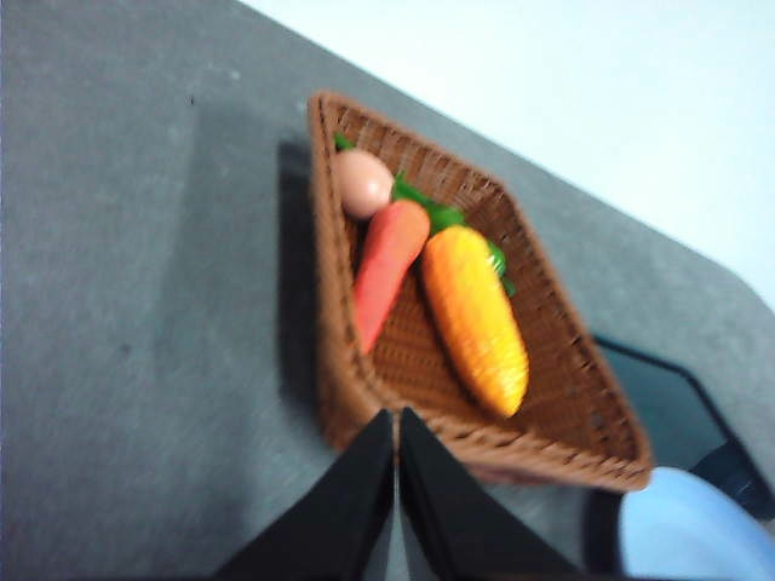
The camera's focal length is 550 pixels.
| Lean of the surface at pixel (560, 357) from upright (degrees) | 26 |
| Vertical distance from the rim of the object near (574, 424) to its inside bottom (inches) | 2.1 |
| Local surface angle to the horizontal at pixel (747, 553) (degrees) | 38 |
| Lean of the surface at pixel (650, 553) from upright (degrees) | 87 |
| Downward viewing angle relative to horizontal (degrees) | 33 |
